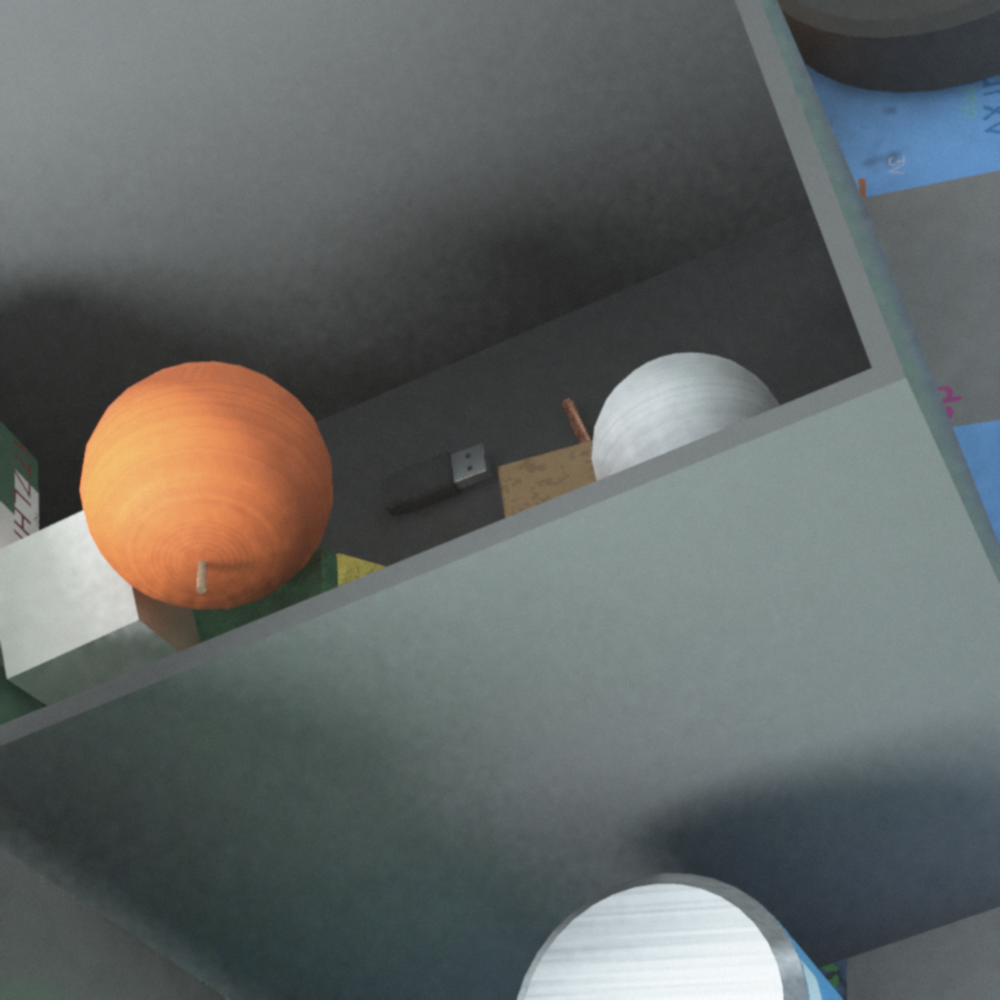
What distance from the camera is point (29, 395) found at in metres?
0.690

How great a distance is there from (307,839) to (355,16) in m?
0.259

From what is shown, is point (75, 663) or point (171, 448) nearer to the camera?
point (171, 448)

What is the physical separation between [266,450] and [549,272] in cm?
17.9

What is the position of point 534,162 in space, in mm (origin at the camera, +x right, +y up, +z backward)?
(11, 107, -644)

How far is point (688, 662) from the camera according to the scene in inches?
16.32

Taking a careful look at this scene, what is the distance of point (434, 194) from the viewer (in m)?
0.648

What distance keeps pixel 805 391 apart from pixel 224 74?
0.204 m

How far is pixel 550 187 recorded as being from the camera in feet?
2.145

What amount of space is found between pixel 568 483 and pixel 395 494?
8.1cm

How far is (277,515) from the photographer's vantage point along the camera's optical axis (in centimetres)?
53.8

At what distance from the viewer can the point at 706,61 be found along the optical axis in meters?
0.623

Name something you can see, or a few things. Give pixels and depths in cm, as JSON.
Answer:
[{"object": "block", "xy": [78, 615], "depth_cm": 57.2}]

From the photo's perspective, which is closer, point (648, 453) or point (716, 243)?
point (648, 453)

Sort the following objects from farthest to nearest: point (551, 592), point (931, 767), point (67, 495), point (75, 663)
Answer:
point (67, 495) → point (75, 663) → point (931, 767) → point (551, 592)

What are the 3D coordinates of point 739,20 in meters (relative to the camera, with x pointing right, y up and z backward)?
(0.073, 0.145, -0.613)

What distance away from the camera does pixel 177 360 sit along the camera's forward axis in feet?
2.257

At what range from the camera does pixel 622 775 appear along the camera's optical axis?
1.461 ft
